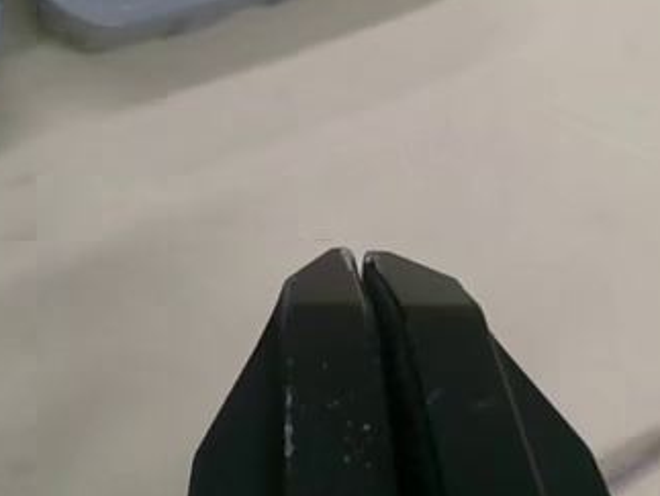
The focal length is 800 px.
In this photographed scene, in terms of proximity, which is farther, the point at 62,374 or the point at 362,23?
the point at 362,23

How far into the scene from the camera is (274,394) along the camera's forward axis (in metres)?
0.070

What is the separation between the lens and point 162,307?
6.62 inches

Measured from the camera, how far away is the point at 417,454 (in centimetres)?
6.3

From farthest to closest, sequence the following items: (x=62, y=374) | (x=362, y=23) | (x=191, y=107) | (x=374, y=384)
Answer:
(x=362, y=23) > (x=191, y=107) > (x=62, y=374) > (x=374, y=384)

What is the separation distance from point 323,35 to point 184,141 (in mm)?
47

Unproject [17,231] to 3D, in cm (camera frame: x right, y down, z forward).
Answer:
(-6.3, -0.3, 15.9)

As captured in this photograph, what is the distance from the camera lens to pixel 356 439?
63 millimetres

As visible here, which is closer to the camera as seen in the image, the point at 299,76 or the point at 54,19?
the point at 54,19

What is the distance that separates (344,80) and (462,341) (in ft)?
0.441

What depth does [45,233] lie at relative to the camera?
0.161m

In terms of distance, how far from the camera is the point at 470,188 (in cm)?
20.5

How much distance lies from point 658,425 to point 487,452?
0.170 m

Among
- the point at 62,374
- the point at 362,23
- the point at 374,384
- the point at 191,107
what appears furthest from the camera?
the point at 362,23

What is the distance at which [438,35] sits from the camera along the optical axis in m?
0.210

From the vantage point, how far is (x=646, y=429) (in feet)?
0.693

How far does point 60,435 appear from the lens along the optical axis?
15.6cm

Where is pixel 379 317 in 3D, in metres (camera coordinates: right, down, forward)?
(0.005, 0.007, 0.079)

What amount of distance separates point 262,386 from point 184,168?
111 mm

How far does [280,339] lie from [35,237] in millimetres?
105

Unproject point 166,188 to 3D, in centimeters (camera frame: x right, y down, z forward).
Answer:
(-3.6, -1.3, 17.3)

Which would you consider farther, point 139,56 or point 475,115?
point 475,115
